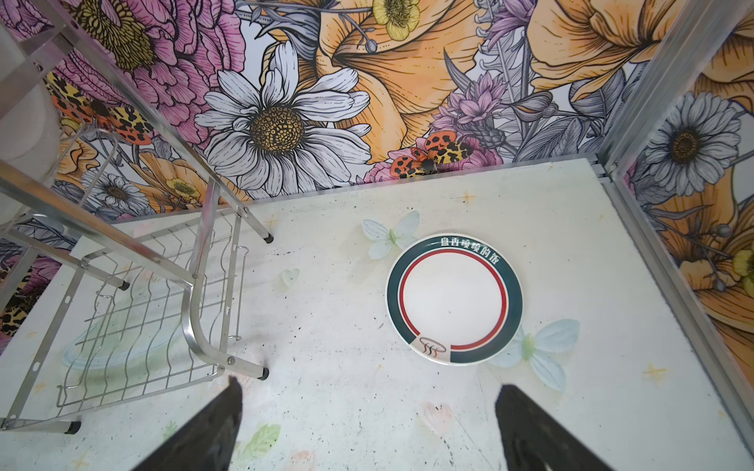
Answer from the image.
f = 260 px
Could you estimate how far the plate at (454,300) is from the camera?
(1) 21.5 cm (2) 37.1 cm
2
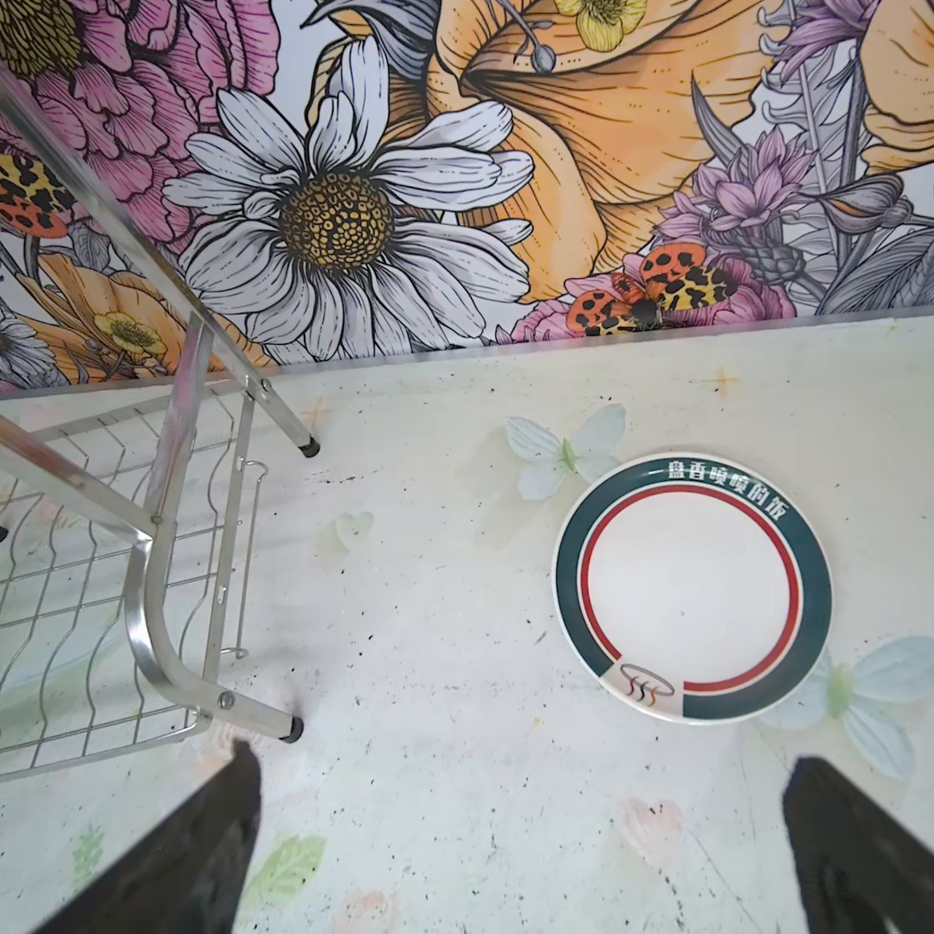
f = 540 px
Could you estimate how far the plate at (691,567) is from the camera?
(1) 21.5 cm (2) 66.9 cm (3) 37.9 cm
3
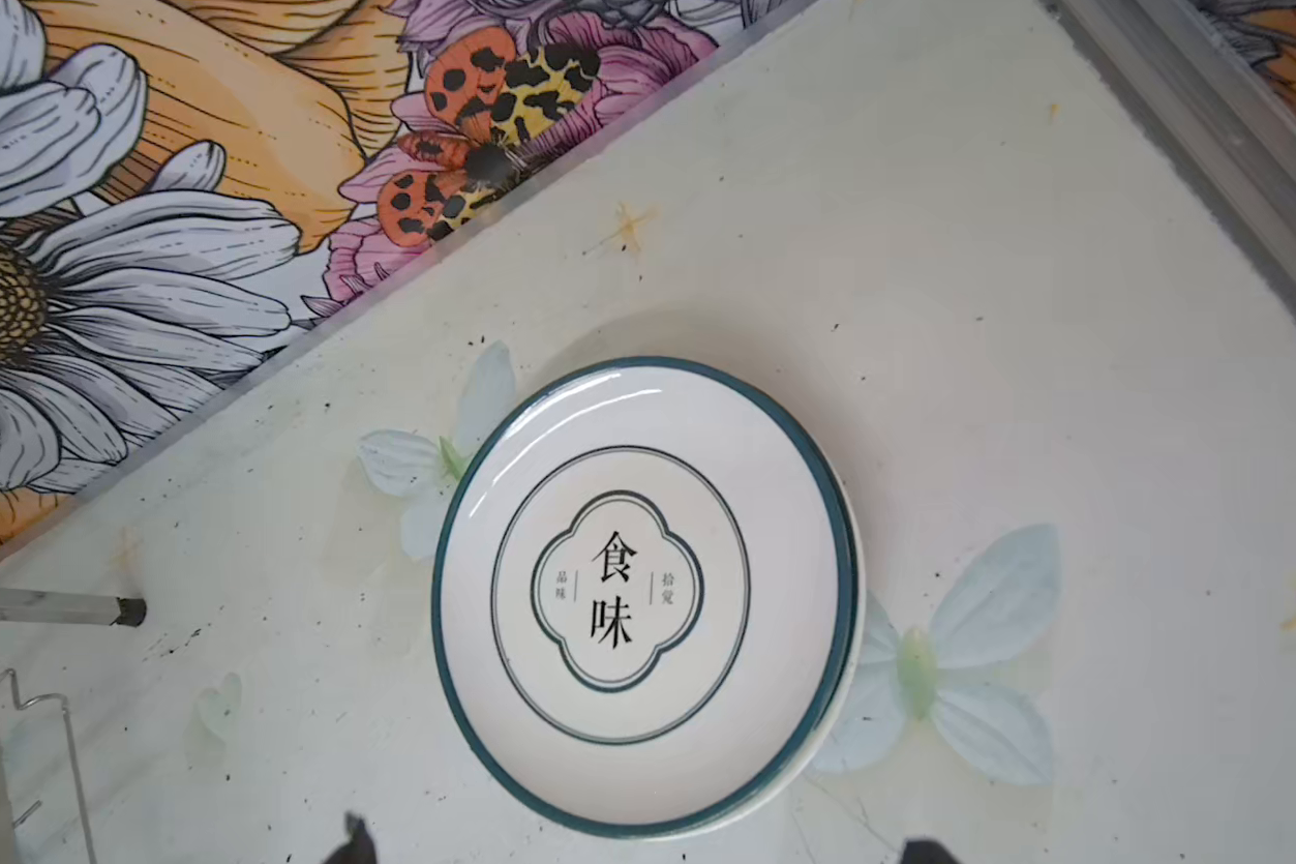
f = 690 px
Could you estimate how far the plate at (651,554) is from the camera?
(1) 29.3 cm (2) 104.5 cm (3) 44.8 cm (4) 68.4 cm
1
